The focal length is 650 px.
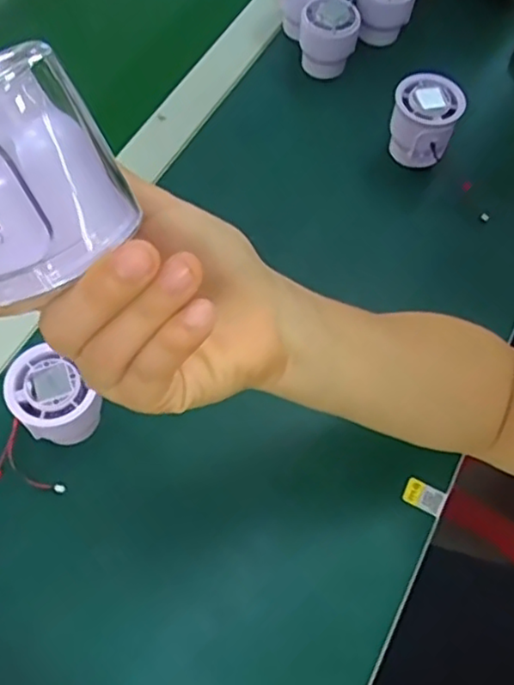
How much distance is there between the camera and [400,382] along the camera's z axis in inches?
12.77

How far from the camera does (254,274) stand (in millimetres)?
245

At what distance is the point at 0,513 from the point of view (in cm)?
39.3

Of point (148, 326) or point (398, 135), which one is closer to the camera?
point (148, 326)

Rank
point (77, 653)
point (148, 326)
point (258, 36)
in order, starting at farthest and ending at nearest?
point (258, 36) > point (77, 653) > point (148, 326)

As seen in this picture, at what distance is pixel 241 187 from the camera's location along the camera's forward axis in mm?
565

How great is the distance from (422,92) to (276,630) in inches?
15.92

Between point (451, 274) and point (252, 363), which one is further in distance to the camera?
point (451, 274)

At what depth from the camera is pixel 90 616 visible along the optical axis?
38.3 cm

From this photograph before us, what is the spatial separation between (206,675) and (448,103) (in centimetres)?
43.7

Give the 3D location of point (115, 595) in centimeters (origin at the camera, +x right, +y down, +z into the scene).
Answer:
(-8.5, 15.3, 38.9)

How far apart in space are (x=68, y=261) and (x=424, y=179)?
1.365 feet

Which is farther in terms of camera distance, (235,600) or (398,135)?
(398,135)

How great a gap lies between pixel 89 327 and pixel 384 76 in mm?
493

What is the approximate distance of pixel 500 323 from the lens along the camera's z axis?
0.532 m

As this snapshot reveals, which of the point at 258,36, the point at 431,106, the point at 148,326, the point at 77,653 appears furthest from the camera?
the point at 258,36

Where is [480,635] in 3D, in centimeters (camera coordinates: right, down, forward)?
(17.9, 23.5, 51.7)

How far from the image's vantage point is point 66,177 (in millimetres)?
192

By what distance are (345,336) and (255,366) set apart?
6.7 centimetres

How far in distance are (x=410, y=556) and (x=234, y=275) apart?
249mm

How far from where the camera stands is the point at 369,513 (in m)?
0.407

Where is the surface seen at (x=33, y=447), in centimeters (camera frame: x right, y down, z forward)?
(-13.9, 6.6, 40.3)

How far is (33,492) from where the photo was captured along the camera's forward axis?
15.73 inches
